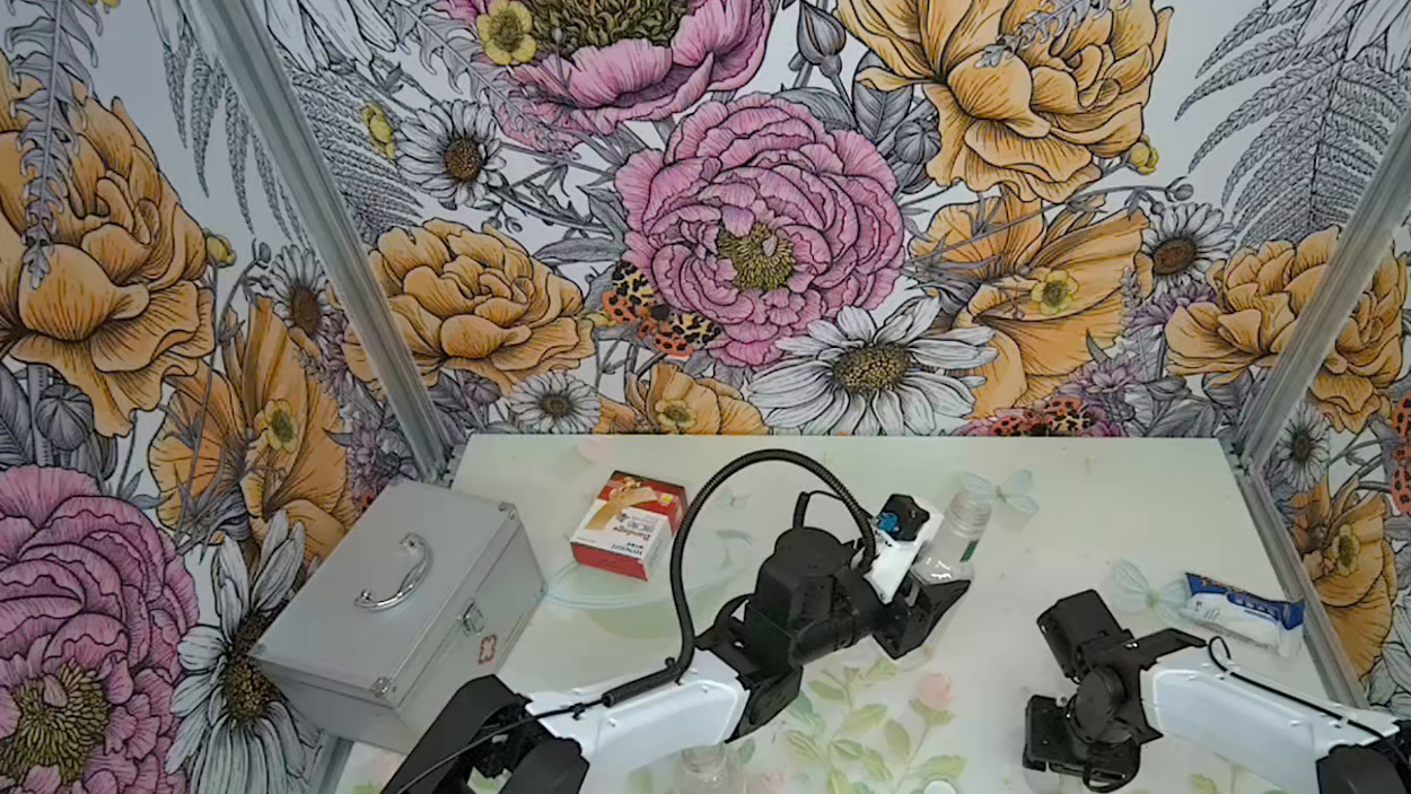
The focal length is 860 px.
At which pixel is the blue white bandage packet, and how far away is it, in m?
(1274, 622), 1.016 m
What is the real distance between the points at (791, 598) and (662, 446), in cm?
66.1
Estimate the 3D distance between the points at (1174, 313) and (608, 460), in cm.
79.6
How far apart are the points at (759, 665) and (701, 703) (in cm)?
8.0
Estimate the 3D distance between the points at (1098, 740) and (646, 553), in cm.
57.8
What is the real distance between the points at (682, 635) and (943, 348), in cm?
65.5
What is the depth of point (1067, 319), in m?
1.11
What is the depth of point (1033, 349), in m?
1.15
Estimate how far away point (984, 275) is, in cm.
106.2
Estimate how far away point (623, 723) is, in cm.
54.0
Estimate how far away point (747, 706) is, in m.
0.65
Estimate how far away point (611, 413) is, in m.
1.24
